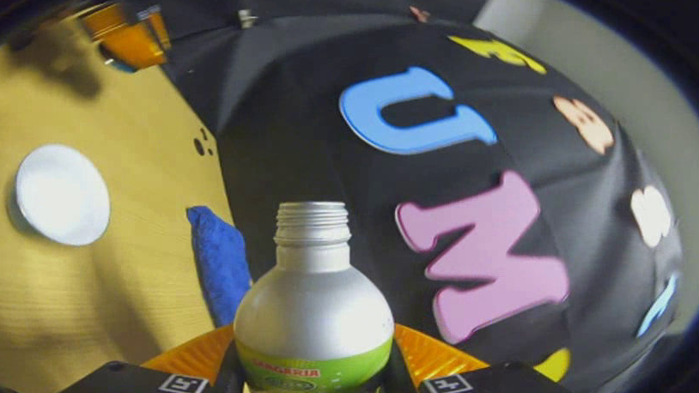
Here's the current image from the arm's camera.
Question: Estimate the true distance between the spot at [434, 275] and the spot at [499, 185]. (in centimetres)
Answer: 25.5cm

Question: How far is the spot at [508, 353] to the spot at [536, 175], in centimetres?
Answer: 45.0cm

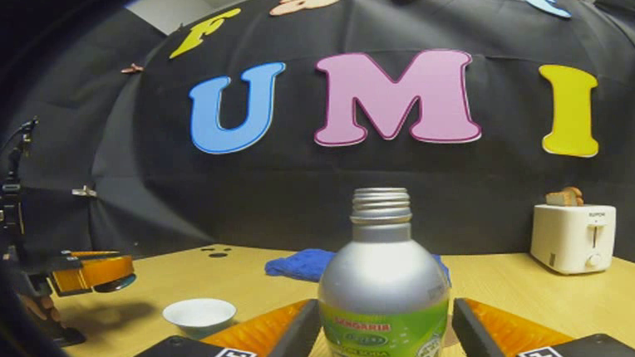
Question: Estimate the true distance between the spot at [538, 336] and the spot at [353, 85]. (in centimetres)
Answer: 62.2cm

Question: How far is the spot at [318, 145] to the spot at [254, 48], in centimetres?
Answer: 40.2cm

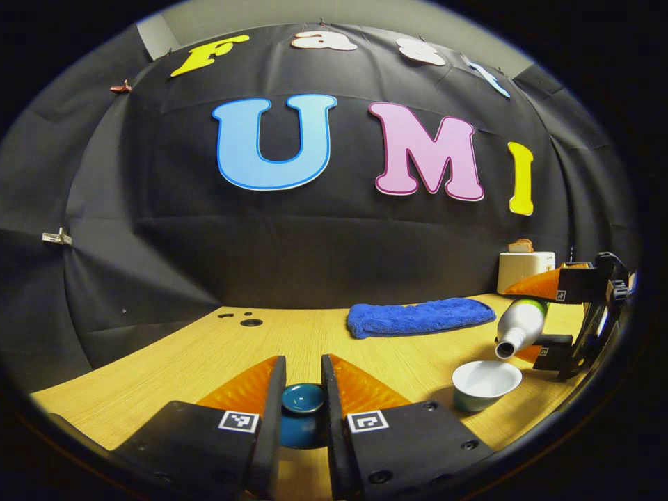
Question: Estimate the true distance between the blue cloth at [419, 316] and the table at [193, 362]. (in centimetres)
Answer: 45.1cm

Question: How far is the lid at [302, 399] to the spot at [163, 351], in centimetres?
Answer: 31.1cm

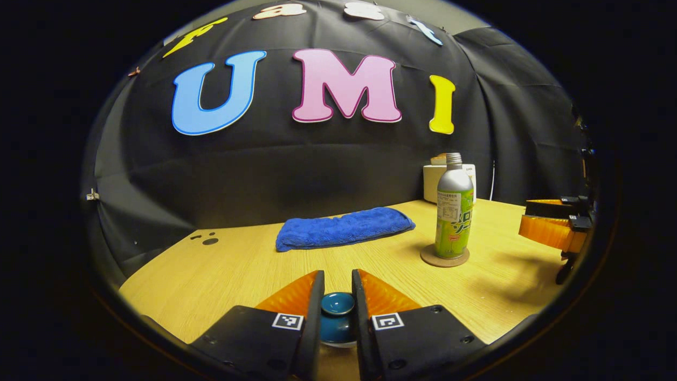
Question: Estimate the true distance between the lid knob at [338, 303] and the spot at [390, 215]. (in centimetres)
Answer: 39.8cm

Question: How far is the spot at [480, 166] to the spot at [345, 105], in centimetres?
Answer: 73.6cm

